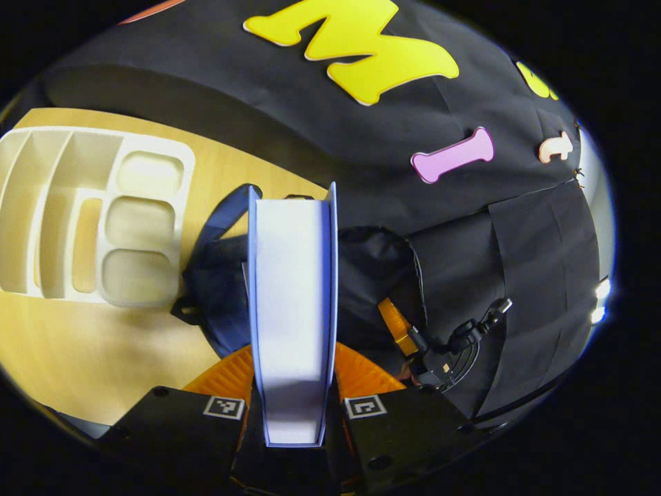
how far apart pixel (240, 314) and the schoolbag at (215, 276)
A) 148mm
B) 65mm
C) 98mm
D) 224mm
C) 98mm
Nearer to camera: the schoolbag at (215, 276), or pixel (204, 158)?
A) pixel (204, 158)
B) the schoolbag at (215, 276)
B) the schoolbag at (215, 276)
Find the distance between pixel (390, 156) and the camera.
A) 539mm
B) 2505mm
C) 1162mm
A) 539mm
